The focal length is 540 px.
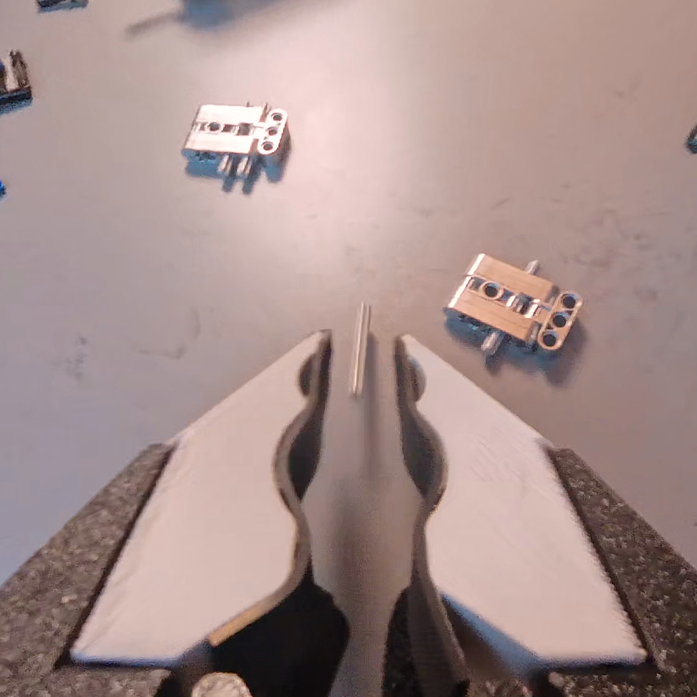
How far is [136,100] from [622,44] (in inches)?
8.31

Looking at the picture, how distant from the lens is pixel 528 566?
71mm

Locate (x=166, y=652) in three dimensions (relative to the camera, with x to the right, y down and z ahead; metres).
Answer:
(-0.021, 0.036, 0.061)

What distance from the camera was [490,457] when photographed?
0.092 meters

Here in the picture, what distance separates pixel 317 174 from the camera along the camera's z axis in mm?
223

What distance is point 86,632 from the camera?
6.4cm

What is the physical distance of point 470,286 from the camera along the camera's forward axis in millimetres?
183

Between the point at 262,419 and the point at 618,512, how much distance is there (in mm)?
63

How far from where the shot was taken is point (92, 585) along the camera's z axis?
0.230 feet

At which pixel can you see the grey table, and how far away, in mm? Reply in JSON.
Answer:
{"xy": [636, 452], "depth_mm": 155}

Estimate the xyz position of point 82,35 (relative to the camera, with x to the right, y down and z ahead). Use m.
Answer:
(-0.124, -0.144, 0.280)

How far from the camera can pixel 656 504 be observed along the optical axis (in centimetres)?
14.8

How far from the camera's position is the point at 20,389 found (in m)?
0.187

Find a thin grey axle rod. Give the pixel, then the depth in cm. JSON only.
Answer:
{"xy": [359, 347], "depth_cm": 18.1}
